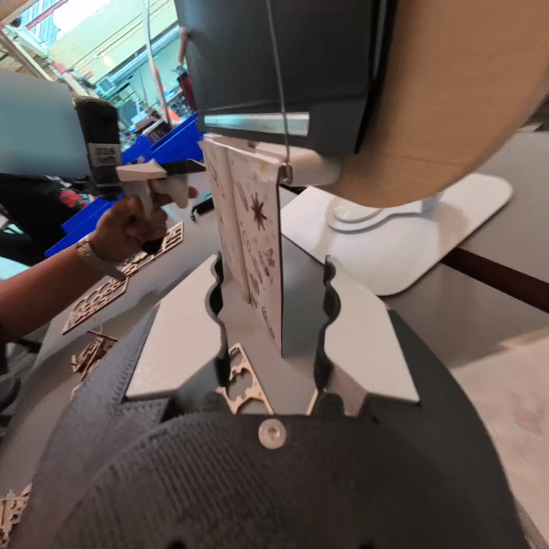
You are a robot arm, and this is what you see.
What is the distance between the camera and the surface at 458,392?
6.2 cm
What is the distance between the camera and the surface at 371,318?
8.5 cm
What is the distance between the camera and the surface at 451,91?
6.2 cm
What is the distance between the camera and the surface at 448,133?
6.6 cm
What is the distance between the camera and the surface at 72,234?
54.9 cm
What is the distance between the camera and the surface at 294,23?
9.2 cm
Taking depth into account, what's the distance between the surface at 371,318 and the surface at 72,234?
70.3 cm
